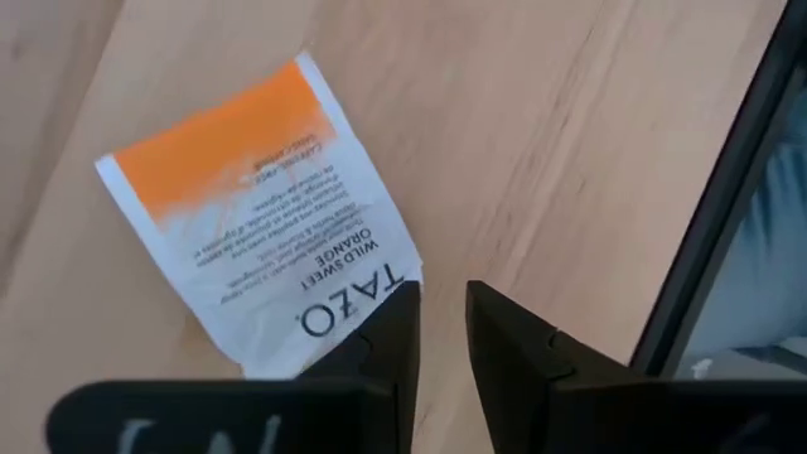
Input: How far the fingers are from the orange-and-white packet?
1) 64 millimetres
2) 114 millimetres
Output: 1)
